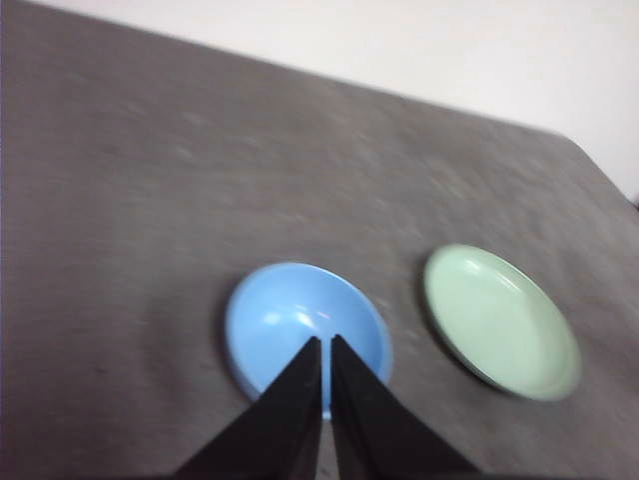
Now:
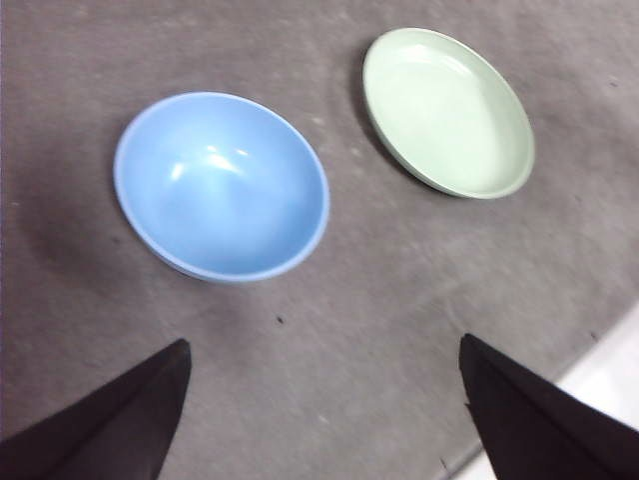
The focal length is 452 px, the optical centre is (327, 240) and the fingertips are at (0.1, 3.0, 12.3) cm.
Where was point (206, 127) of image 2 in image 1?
[302, 291]
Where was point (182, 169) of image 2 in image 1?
[275, 319]
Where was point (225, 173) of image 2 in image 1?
[307, 329]
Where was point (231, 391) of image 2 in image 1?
out of view
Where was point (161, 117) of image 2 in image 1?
[272, 276]
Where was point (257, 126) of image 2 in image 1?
[341, 296]
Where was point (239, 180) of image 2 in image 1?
[317, 337]
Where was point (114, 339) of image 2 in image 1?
[178, 449]
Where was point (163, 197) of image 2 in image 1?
[255, 338]
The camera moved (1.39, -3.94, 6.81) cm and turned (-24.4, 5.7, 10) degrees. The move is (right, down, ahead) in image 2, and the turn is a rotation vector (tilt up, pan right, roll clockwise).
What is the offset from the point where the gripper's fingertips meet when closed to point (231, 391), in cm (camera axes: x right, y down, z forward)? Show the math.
Match in image 1: out of view, so can't triangulate
Estimated depth: about 29.9 cm
Right of the camera = (x - centre x) * depth / focal length = (231 - 327) * 29.9 / 452 = -6.4 cm
Down from the camera = (y - centre y) * depth / focal length = (391 - 240) * 29.9 / 452 = 10.0 cm
Offset = (right, down, depth) - fingertips = (-6.4, 10.0, 29.9) - (0.1, 3.0, 12.3) = (-6.5, 7.0, 17.6) cm
Is that point where the fingertips would close? no
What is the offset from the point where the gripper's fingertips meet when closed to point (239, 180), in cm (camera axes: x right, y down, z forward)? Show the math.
Match in image 1: (317, 337)
Lens distortion: small
Corrected for the turn = (317, 337) rotated by (24.4, -5.7, -10) degrees = (271, 147)
Shift in y = 147 - 180 = -33 px
Pixels from centre = 147 - 240 = -93 px
Depth = (focal length * move down - pixels from centre * move ahead) / shift = (452 * (-3.94) - (-93) * 6.81) / (-33) = (-1780.88 - (-633.33)) / (-33) = -1147.55 / (-33) = 34.8 cm
Right of the camera = (x - centre x) * depth / focal length = (239 - 327) * 34.8 / 452 = -6.8 cm
Down from the camera = (y - centre y) * depth / focal length = (180 - 240) * 34.8 / 452 = -4.6 cm
Offset = (right, down, depth) - fingertips = (-6.8, -4.6, 34.8) - (0.1, 3.0, 12.3) = (-6.9, -7.6, 22.5) cm
Is that point where the fingertips would close? no
